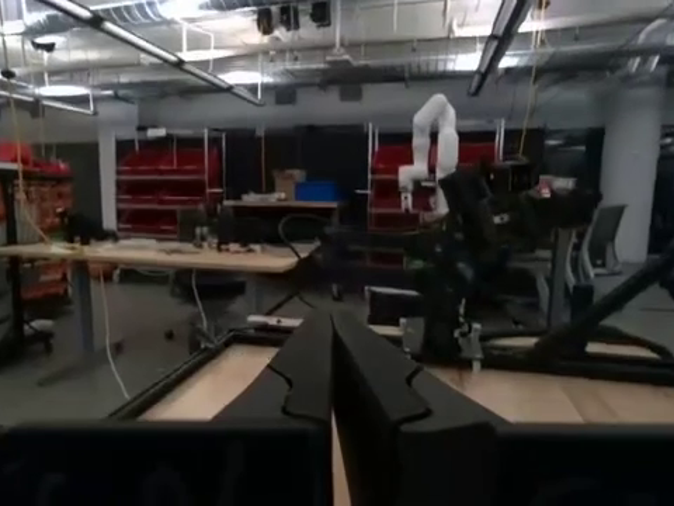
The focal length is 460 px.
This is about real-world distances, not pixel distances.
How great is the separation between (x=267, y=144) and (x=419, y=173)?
317.7 cm

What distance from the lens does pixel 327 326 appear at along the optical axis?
0.094 meters

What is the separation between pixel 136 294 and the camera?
16.395 feet

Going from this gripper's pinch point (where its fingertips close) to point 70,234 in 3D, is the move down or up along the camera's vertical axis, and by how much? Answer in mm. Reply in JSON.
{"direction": "up", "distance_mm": 152}

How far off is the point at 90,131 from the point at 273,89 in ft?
7.706

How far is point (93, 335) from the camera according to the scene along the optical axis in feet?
10.389

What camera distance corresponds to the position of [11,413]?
2354 mm

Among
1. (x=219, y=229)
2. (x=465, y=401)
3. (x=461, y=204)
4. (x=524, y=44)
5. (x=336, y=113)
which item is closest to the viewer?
(x=465, y=401)

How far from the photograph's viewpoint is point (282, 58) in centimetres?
507.6

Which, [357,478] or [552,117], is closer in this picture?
[357,478]

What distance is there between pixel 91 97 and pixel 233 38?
2.028m

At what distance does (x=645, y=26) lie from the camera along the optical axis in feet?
14.726

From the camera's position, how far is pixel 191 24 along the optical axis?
468.7 cm

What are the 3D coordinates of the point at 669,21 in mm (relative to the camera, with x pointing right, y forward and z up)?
(3052, 4489, 2136)

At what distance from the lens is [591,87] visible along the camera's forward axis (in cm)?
508.1

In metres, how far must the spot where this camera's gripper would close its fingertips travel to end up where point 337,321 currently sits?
0.012

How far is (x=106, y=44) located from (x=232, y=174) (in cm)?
199.1

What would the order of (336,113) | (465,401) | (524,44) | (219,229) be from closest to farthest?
(465,401) → (219,229) → (524,44) → (336,113)

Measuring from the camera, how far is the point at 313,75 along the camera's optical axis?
209.44 inches

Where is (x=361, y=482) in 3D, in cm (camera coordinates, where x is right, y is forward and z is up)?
(0.4, 7.9, -4.0)

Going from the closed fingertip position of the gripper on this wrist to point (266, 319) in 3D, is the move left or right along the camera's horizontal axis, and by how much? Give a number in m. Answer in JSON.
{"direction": "left", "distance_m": 0.151}

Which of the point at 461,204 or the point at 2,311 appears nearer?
the point at 461,204

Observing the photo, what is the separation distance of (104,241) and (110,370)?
3.012ft

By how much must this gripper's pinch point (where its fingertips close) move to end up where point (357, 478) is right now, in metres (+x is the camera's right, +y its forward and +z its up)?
(0.004, -0.029, -0.020)

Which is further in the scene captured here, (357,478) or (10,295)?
(10,295)

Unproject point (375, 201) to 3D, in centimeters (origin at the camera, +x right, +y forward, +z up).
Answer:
(41.7, 516.4, 57.3)

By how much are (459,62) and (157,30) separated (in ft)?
10.574
